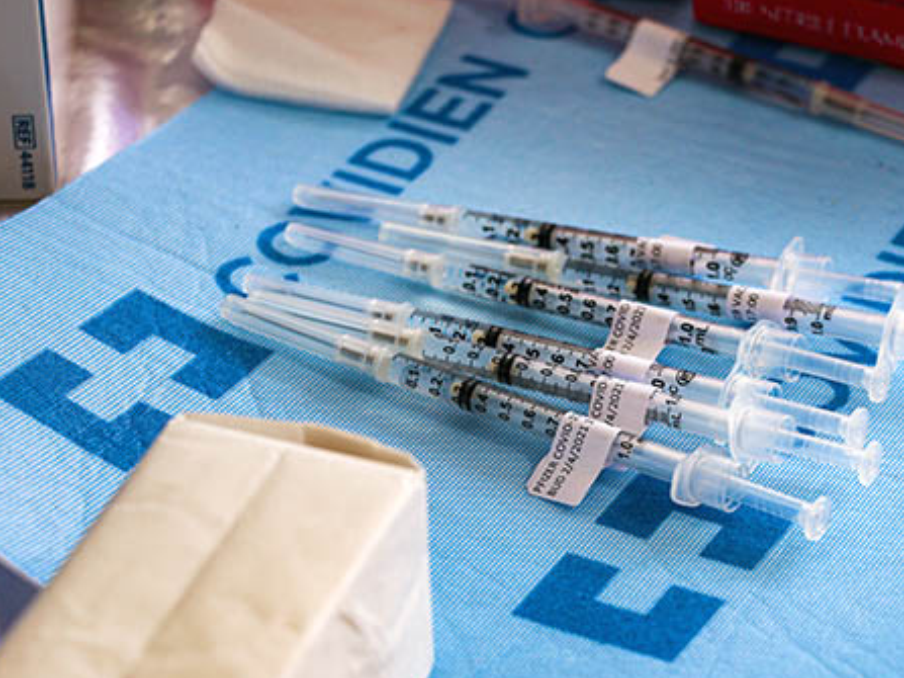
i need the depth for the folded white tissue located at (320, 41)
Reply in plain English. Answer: The folded white tissue located at (320, 41) lies at roughly 57 centimeters from the camera.
